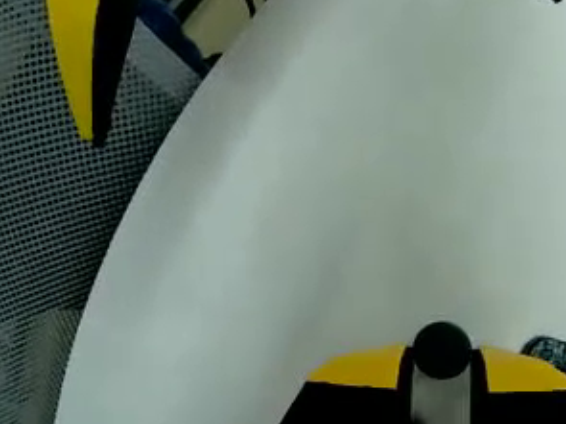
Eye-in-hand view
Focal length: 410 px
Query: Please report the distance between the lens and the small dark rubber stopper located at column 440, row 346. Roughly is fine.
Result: It's about 0.11 m away.
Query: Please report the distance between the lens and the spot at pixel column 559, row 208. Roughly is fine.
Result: It's about 0.12 m away.
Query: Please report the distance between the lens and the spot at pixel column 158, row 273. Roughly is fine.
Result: It's about 0.18 m away.
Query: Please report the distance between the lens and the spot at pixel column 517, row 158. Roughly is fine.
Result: It's about 0.13 m away.
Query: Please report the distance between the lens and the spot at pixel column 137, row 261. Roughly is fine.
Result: It's about 0.18 m away.
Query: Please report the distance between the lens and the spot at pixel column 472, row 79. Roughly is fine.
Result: It's about 0.14 m away.
